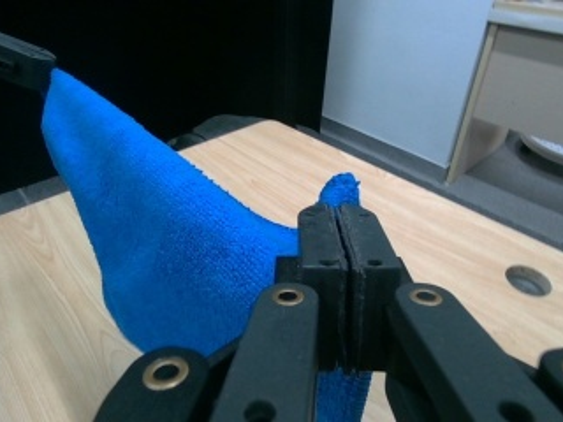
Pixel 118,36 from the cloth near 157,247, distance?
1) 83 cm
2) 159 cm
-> 2
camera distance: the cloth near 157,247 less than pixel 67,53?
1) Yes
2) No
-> 1
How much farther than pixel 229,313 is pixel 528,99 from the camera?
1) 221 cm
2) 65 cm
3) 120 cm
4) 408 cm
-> 3
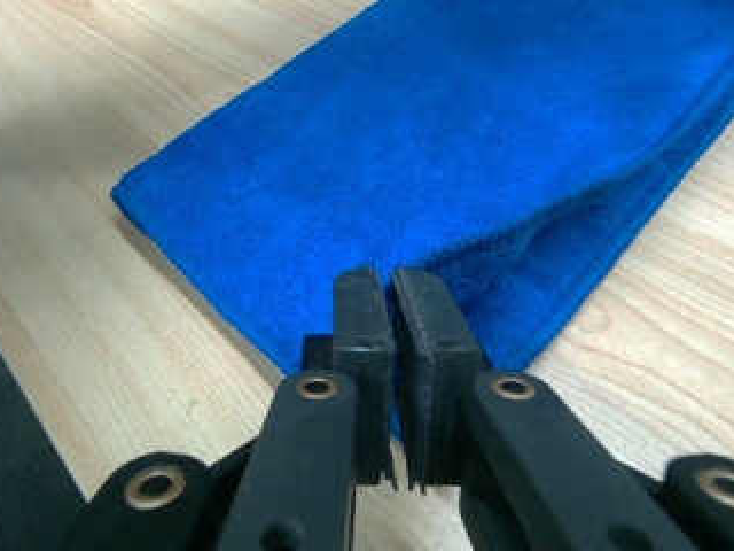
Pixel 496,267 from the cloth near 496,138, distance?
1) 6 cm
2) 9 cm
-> 1
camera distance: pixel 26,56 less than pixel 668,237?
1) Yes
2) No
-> 2
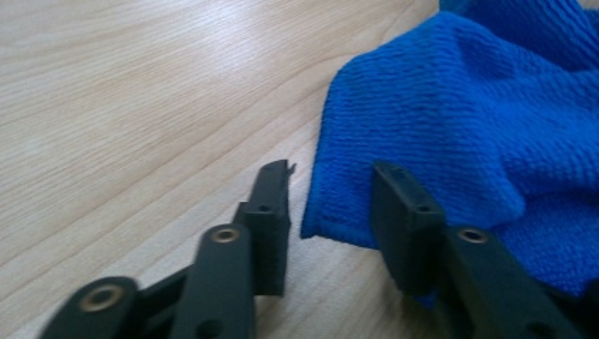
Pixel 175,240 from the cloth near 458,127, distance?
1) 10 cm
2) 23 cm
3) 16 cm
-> 1
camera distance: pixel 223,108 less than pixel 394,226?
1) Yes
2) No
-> 2
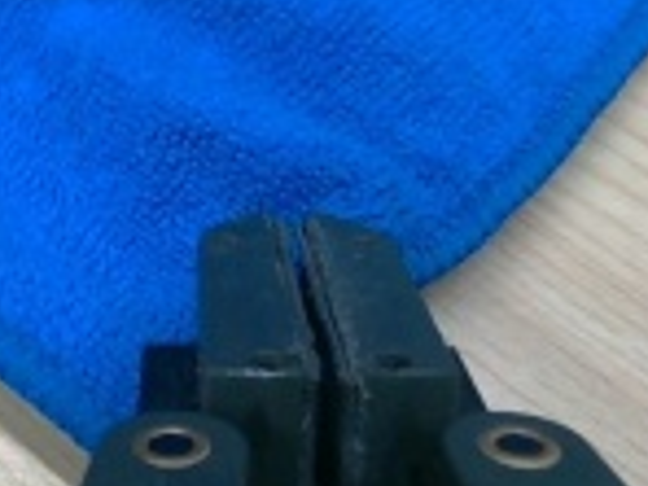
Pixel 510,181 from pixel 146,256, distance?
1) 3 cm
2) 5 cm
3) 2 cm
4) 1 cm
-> 2
